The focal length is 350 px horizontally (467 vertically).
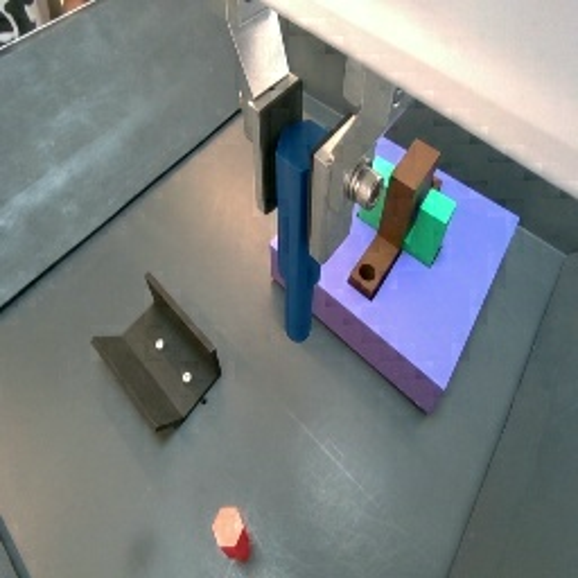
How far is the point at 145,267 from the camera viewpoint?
49.0 cm

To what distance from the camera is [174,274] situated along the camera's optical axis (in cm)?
48.4

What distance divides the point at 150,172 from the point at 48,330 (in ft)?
0.752

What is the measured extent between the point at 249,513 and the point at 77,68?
0.510m

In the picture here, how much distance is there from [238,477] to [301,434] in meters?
0.075

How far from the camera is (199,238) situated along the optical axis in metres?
0.512

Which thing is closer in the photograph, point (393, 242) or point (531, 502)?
point (531, 502)

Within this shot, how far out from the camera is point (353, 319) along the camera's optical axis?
15.52 inches

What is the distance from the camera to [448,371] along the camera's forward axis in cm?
35.7

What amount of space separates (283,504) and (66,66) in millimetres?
526

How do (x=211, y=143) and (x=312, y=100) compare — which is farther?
(x=312, y=100)

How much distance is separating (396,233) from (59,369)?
0.418 m

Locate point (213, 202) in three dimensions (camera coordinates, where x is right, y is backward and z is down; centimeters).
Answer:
(-10.7, -54.6, -10.1)

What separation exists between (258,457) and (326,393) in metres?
0.093

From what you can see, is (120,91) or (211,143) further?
(211,143)

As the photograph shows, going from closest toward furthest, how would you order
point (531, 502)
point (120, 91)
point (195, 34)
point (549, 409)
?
1. point (531, 502)
2. point (549, 409)
3. point (120, 91)
4. point (195, 34)

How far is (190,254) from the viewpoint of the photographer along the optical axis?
0.500 m

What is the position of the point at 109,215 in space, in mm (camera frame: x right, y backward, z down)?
(-260, -527, -83)

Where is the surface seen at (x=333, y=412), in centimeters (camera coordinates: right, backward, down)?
(5.7, -39.5, 10.4)

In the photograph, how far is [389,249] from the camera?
41.5cm

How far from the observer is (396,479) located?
363 millimetres

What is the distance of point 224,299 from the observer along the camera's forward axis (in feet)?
1.524

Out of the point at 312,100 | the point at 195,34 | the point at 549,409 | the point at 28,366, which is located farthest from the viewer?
the point at 312,100
